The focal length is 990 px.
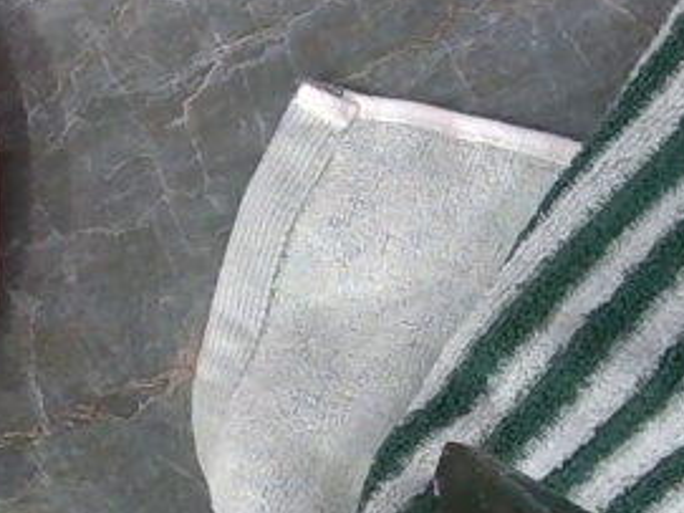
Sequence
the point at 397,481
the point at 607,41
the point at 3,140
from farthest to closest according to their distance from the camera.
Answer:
1. the point at 3,140
2. the point at 607,41
3. the point at 397,481

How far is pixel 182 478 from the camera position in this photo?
0.974 feet

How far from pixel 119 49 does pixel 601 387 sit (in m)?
0.171

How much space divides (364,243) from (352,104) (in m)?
0.038

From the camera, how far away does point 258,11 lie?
28.4cm

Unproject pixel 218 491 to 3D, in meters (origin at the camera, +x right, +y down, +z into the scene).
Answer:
(-0.033, 0.063, 0.259)

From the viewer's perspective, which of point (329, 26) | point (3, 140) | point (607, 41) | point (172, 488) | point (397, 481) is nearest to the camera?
point (397, 481)

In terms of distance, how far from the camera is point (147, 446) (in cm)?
30.1

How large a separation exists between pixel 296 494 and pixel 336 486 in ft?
0.036

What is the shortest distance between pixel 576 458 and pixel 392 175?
83 mm

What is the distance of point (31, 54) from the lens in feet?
1.027

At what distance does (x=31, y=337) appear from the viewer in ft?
1.039

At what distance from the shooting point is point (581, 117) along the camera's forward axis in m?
0.253

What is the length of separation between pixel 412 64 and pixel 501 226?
4.9 centimetres

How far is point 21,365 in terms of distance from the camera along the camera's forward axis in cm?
31.8

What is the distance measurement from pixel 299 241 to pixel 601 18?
0.296 ft

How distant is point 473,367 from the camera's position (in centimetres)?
23.7

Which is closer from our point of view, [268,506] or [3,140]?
[268,506]

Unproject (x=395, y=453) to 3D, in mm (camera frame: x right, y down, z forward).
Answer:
(12, 47, 235)

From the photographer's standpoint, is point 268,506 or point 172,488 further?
point 172,488

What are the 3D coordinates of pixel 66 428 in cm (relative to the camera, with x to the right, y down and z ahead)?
(-9.0, 5.6, 31.3)

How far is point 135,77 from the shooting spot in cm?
29.9
